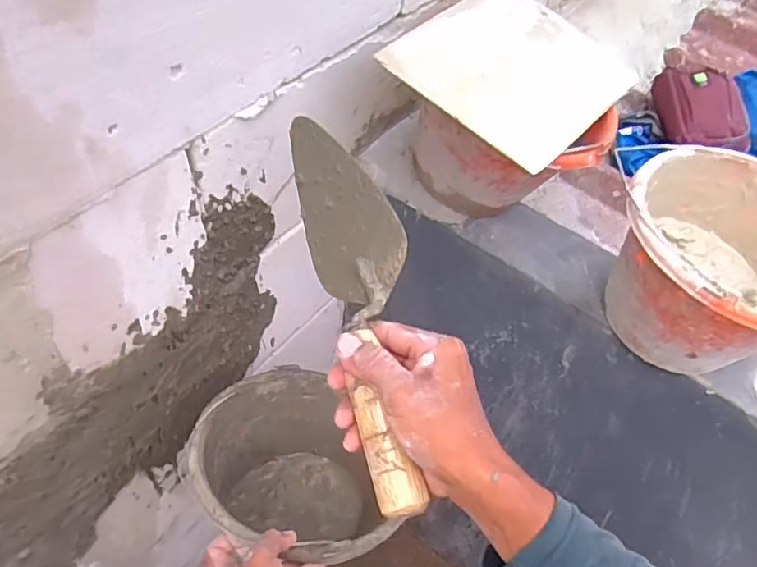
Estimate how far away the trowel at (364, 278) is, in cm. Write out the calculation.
Edge pixels: (315, 122), (415, 514)
True size: about 30.8 cm
Size in the image = sqrt((415 - 315)^2 + (514 - 122)^2) = 405 px
Focal length: about 560 px
Depth = focal length * true size / size in the image = 560 * 30.8 / 405 = 42.6 cm
